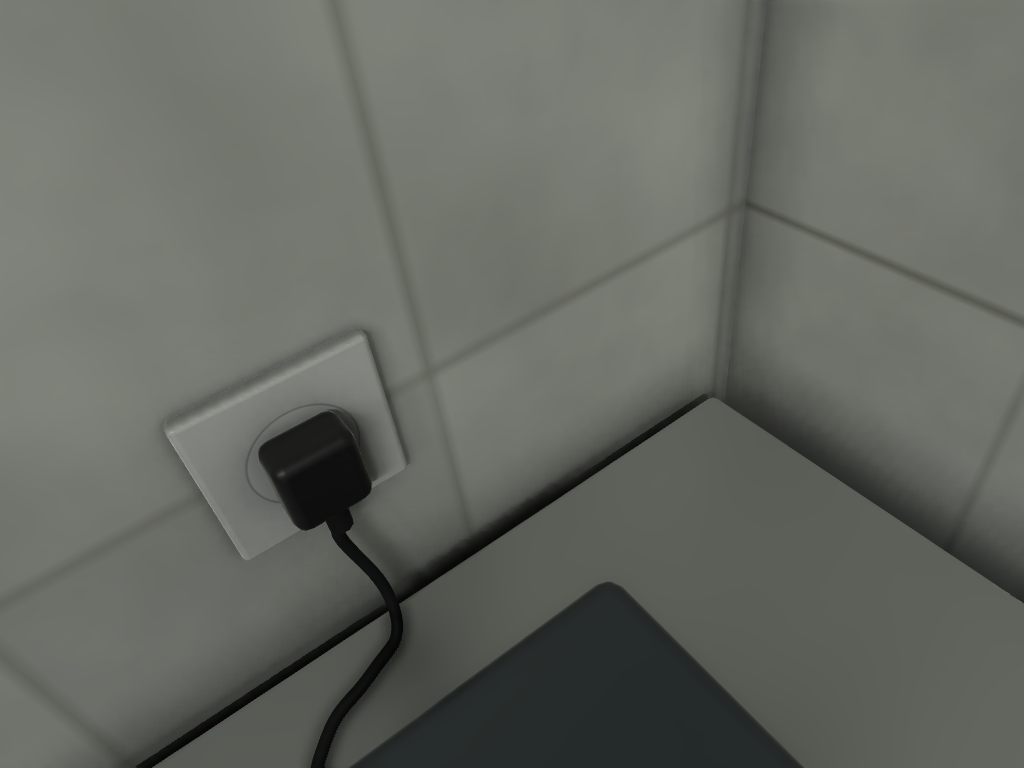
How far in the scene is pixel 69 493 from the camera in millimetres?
267

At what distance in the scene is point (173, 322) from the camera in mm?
257

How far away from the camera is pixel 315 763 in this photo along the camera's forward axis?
1.080ft

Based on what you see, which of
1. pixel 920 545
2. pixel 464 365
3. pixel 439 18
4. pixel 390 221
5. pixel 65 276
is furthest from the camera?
pixel 920 545

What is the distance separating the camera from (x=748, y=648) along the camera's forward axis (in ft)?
1.15

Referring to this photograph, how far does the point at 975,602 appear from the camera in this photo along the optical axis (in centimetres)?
35.5

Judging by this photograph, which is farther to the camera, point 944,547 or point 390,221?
point 944,547

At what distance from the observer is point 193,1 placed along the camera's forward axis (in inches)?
8.38

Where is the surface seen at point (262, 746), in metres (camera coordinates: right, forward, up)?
(-0.116, 0.344, -0.169)

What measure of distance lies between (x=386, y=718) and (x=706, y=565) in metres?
0.18

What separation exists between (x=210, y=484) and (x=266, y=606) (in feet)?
0.30

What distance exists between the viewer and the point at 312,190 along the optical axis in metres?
0.26

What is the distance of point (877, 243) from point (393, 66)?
0.25m

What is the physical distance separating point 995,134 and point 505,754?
0.975 feet

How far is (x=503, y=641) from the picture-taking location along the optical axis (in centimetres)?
36.8

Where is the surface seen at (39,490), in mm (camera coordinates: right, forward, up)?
(-166, 259, -37)

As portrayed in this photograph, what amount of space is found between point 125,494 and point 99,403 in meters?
0.04

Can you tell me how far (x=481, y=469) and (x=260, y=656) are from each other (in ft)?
0.48

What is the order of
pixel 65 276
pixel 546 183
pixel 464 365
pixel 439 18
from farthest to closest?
pixel 464 365 → pixel 546 183 → pixel 439 18 → pixel 65 276

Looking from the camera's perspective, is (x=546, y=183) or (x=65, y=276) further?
(x=546, y=183)

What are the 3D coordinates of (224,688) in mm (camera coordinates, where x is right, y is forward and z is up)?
(-143, 367, -152)

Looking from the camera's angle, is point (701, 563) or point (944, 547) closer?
point (701, 563)

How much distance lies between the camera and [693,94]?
35.2cm
